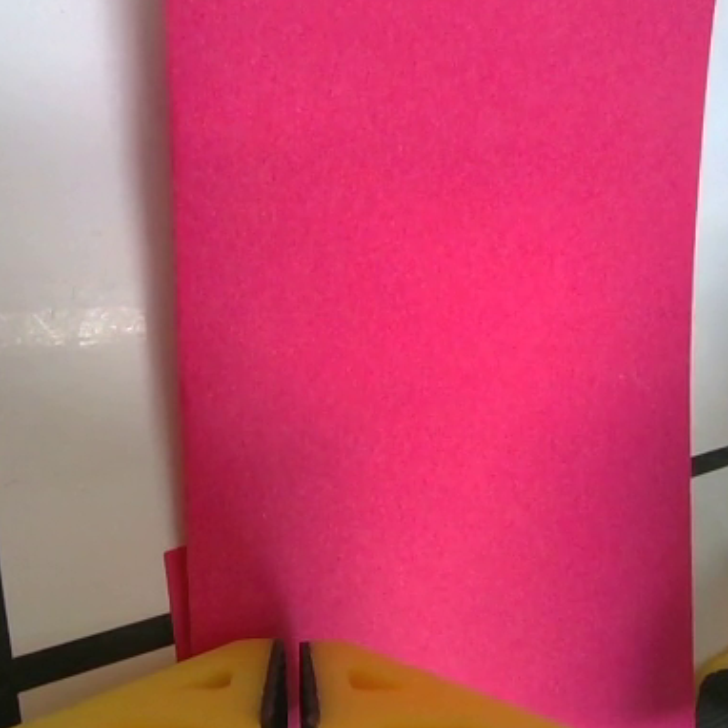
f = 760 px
Project the fingertip-to-paper near (437, 281) vector onto the approach axis: how long is it in mm?
=> approximately 30 mm
How far must the end effector travel sideways and vertically to aim directly at the paper near (437, 281) in mm?
=> right 20 mm and up 41 mm
